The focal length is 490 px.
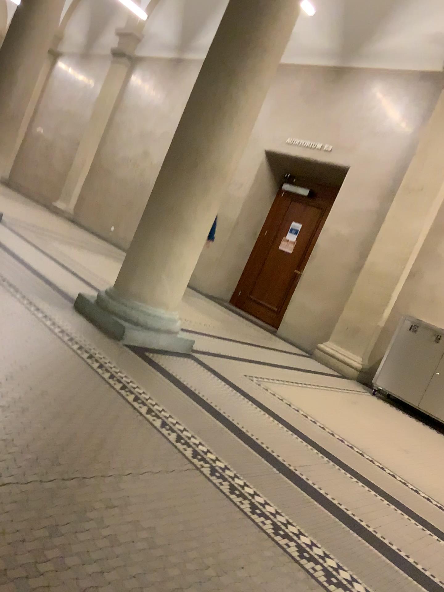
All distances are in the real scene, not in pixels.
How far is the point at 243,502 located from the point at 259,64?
2.93 meters

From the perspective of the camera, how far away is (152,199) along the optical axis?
12.2 feet

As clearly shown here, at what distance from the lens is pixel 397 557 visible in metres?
2.03

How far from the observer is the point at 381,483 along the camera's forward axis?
2.81 m

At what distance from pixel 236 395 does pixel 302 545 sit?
1506 mm

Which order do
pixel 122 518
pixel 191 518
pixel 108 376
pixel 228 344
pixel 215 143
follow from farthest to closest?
pixel 228 344
pixel 215 143
pixel 108 376
pixel 191 518
pixel 122 518

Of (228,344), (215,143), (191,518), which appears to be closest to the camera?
(191,518)

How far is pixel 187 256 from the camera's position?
12.3 ft

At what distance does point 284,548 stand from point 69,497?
79 cm

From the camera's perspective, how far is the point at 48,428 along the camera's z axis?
1833 mm

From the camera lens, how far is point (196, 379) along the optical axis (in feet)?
10.7

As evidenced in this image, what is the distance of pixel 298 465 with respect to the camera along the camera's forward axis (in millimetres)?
2566

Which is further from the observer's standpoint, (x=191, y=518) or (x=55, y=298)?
(x=55, y=298)

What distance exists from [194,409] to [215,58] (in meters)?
2.51

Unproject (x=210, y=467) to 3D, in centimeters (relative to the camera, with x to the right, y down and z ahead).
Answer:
(-5, 76, 211)

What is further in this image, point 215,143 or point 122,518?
point 215,143

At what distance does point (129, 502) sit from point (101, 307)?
7.04ft

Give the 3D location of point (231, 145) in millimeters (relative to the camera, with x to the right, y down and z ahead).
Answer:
(72, -1052, 3604)

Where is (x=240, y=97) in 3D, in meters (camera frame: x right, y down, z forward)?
(0.14, -1.38, 3.53)

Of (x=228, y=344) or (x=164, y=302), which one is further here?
(x=228, y=344)

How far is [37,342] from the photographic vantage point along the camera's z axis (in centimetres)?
265

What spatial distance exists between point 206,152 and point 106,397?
1.99 metres

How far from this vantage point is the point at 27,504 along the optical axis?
139 cm
